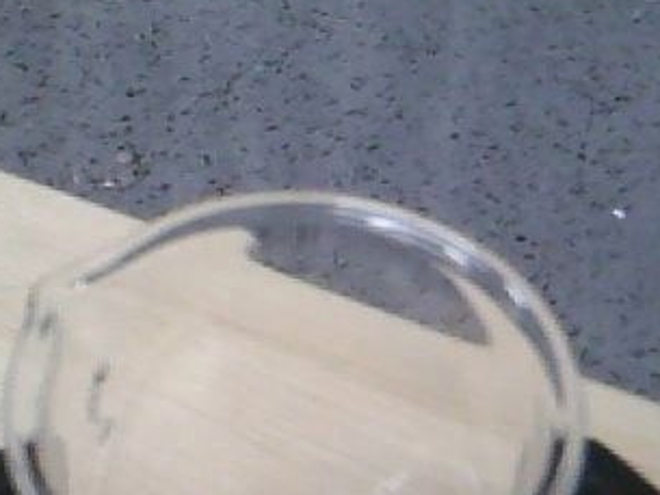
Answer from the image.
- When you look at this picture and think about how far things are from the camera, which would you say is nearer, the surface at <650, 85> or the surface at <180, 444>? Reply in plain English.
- In this photo, of the surface at <650, 85> and the surface at <180, 444>, the one closer to the camera is the surface at <180, 444>.
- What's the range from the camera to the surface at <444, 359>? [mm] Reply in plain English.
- Relative to the camera, the surface at <444, 359> sits at a depth of 139 millimeters.
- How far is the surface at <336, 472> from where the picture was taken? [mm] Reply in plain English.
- The surface at <336, 472> has a depth from the camera of 149 millimeters.
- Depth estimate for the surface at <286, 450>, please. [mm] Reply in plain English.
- The surface at <286, 450> sits 150 millimeters from the camera.
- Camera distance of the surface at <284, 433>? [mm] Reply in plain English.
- The z-distance from the camera to the surface at <284, 433> is 152 millimeters.
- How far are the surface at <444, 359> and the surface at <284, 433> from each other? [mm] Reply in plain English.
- The surface at <444, 359> and the surface at <284, 433> are 28 millimeters apart.
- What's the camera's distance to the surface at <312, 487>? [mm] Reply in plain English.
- The surface at <312, 487> sits 147 millimeters from the camera.
